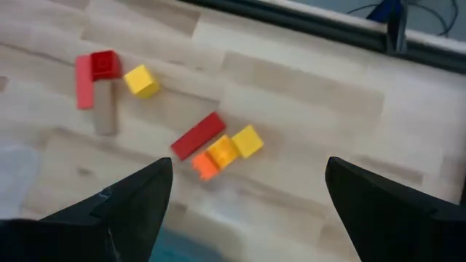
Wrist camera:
Q: On screen, must the yellow cube near (x=143, y=84) move down or up to reach the yellow block near (x=222, y=150)?
A: up
B: down
A: B
Q: State whether the yellow cube near (x=143, y=84) lies to the right or left of the yellow block near (x=222, y=150) as seen in the image.
A: left
B: right
A: A
Q: Quick check: is the yellow block near (x=222, y=150) narrow enough for fingers that open to 0.06 m?
A: No
B: Yes
A: B
